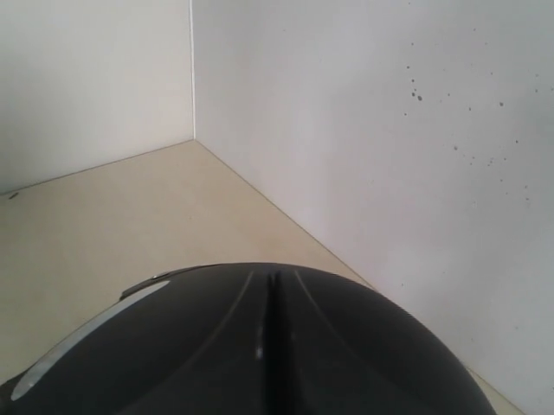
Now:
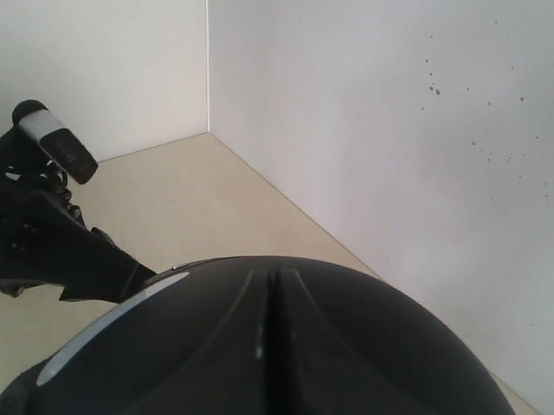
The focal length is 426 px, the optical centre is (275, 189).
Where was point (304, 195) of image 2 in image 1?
[290, 202]
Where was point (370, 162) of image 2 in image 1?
[355, 167]
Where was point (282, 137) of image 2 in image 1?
[268, 144]
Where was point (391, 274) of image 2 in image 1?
[378, 279]
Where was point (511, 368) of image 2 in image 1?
[497, 372]
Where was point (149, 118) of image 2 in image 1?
[133, 126]
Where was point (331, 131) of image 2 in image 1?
[316, 138]
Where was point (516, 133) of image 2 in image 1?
[497, 138]
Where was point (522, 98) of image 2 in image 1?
[501, 104]
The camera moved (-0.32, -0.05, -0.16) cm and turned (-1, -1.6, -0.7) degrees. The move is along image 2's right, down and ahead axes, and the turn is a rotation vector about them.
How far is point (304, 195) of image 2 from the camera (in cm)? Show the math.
In image 1: (290, 202)
Lens distortion: small
Without the rotation = (290, 202) rotated by (1, 1.6, 0.7) degrees = (302, 195)
Shift in x = 302 - 304 = -2 px, too small to triangulate
Depth by eye ≈ 70.6 cm
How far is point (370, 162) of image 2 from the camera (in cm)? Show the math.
In image 1: (355, 167)
Lens distortion: small
Without the rotation = (355, 167) rotated by (1, 1.6, 0.7) degrees = (368, 160)
Shift in x = 368 - 370 = -2 px, too small to triangulate
Depth by eye ≈ 56.2 cm
